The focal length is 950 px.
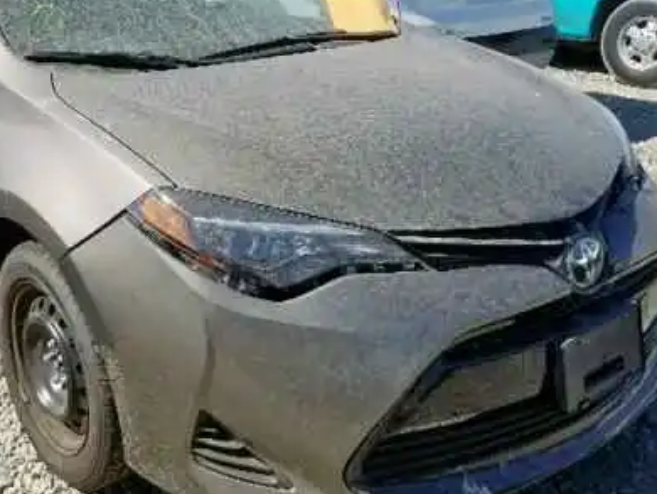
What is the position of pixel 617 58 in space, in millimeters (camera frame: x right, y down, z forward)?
(2384, -1566, 8023)

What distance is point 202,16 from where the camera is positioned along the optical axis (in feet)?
10.2

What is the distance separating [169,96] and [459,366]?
41.3 inches

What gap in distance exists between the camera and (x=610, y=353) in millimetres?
2404

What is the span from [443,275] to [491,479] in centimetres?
50

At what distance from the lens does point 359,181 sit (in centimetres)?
224

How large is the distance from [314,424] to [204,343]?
0.29 metres

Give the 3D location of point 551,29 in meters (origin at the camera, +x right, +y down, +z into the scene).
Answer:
(1.45, -1.42, 6.28)

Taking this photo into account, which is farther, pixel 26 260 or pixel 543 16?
pixel 543 16

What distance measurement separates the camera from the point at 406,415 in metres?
2.11

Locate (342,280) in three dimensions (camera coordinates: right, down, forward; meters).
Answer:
(0.03, 0.07, 2.08)

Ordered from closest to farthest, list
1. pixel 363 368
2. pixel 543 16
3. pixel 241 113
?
pixel 363 368
pixel 241 113
pixel 543 16

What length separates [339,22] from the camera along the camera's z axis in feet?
11.1

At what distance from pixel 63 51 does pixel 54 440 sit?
1.12m

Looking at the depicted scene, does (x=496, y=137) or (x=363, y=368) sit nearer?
(x=363, y=368)

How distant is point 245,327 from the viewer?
2051 mm

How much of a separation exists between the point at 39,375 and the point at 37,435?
7.1 inches

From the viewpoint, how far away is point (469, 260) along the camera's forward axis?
2154mm

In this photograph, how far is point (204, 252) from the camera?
2.09 m

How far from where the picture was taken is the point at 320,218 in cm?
213

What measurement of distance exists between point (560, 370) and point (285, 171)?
2.57 ft

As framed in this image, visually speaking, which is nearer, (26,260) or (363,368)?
(363,368)

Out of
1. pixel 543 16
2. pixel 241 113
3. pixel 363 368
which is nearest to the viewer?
pixel 363 368
